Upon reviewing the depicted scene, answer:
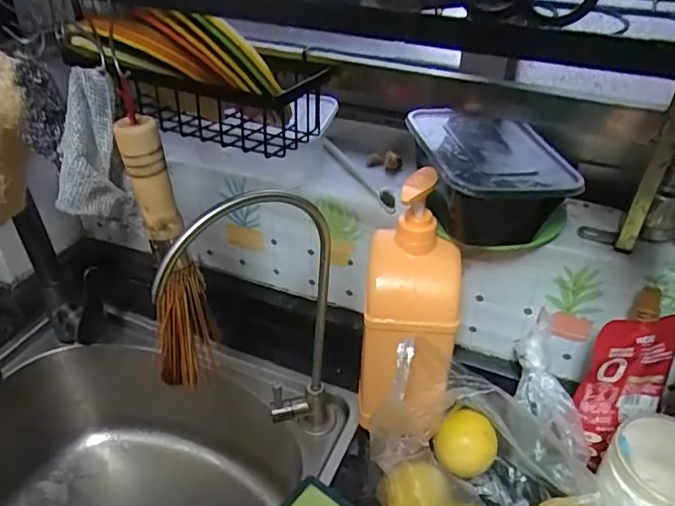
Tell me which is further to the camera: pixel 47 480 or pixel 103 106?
pixel 47 480

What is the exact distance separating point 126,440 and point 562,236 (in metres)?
0.657

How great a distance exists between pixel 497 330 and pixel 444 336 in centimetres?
12.2

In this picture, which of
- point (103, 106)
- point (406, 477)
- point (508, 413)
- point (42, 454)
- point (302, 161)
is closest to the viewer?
point (103, 106)

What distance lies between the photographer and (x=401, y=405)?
0.499m

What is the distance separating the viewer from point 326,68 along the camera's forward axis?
0.506 m

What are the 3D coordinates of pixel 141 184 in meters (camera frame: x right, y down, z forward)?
(-0.142, -0.050, 0.388)

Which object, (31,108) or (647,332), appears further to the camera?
(647,332)

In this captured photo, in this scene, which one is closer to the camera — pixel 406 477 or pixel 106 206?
pixel 106 206

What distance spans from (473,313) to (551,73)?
0.855ft

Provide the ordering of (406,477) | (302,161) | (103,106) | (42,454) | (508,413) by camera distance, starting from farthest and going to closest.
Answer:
1. (42,454)
2. (302,161)
3. (508,413)
4. (406,477)
5. (103,106)

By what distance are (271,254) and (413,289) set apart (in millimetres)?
232

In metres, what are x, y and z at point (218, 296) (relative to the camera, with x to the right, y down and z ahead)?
(-0.155, 0.057, 0.702)

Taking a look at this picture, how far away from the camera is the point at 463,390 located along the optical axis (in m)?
0.517

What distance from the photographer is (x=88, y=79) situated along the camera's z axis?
0.364 meters

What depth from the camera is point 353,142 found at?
0.659 meters

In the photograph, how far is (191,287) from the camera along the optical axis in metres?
0.455

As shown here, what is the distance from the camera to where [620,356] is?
477 mm

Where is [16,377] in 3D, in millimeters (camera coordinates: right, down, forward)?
(-410, 159, 686)

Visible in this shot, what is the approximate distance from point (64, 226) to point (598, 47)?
2.429 feet

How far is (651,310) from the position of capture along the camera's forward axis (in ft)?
1.496

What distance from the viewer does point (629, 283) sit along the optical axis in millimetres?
492

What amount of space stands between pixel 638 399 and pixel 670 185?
0.660 feet
